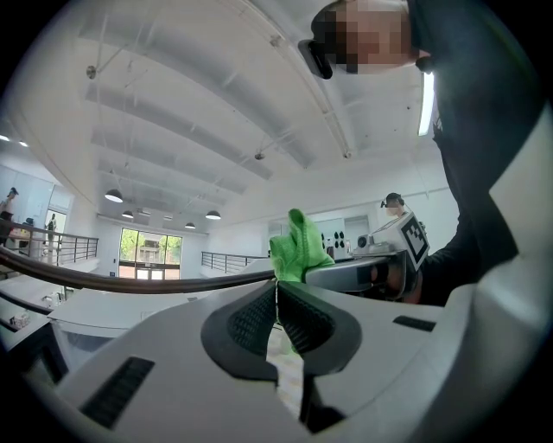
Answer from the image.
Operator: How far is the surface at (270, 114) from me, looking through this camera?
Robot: Roughly 214.0cm from the viewpoint.
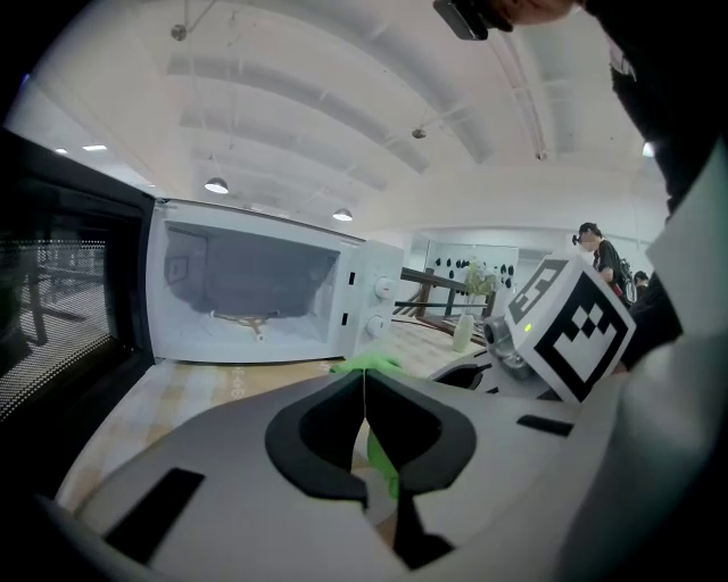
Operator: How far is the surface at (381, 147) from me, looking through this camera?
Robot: Roughly 293.7cm from the viewpoint.
